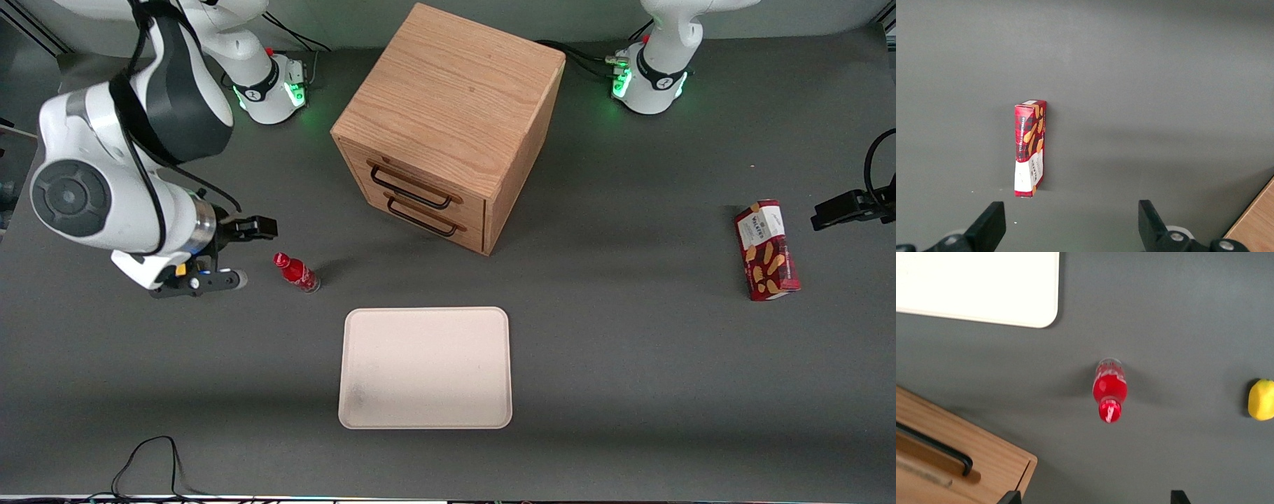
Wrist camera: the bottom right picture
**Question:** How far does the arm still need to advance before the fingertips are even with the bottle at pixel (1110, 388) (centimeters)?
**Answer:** 19.9 cm

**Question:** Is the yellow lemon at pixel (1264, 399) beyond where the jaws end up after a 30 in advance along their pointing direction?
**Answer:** nope

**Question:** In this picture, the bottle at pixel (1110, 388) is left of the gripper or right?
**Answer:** right

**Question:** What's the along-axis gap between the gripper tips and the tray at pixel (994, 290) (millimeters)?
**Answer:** 283 mm

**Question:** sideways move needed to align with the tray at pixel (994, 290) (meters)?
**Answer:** 0.178 m to the left

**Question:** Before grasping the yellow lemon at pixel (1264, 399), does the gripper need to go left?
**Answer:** nope

